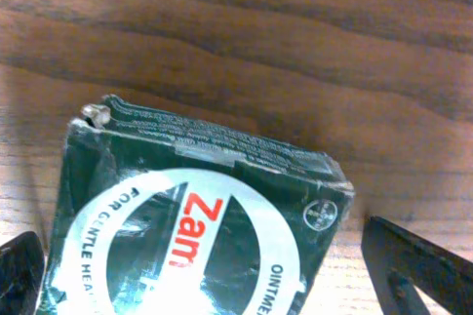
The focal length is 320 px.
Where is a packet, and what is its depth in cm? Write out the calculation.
Location: (203, 208)
Opposite edges: (57, 201), (326, 247)
Size in pixels = sqrt((326 - 57)^2 + (247 - 201)^2) = 273 px
Real size ≈ 6.4 cm
Distance from the camera = focal length * real size / size in pixels = 320 * 6.4 / 273 = 7.5 cm
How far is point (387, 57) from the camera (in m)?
0.082
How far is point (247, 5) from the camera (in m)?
0.079
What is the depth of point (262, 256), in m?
0.075
